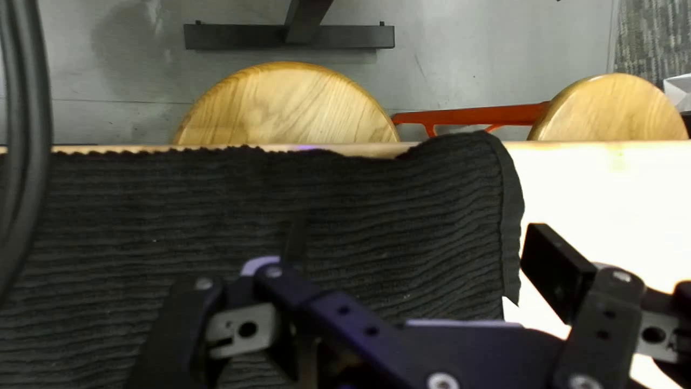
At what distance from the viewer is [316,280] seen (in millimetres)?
204

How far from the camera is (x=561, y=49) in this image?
1441mm

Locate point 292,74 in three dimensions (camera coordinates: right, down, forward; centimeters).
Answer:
(-7.2, -16.2, 53.7)

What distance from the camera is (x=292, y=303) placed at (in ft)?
0.32

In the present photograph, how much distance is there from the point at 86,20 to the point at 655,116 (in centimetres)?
135.9

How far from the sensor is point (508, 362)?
8.5 cm

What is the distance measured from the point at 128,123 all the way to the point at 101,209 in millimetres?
1097

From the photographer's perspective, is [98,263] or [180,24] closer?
[98,263]

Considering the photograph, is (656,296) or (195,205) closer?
(656,296)

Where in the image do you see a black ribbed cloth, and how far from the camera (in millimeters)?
(259,199), 205 millimeters

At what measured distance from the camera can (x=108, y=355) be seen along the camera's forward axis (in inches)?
7.91

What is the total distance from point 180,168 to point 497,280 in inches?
7.55

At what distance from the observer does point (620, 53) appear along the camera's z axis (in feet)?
5.11

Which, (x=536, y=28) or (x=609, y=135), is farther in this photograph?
(x=536, y=28)

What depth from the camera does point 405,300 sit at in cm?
20.9

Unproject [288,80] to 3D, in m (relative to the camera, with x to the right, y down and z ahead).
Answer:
(-0.079, -0.155, 0.536)

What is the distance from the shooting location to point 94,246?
196 millimetres

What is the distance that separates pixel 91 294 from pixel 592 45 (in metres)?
1.76
